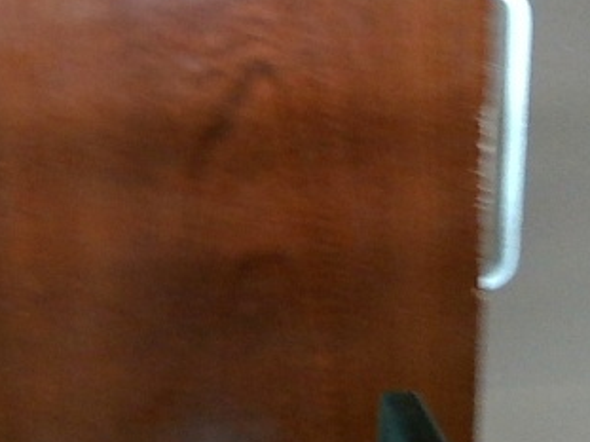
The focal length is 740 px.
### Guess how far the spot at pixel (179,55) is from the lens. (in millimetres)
311 mm

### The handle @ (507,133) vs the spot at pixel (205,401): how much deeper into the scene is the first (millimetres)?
184 mm

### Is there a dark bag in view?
no

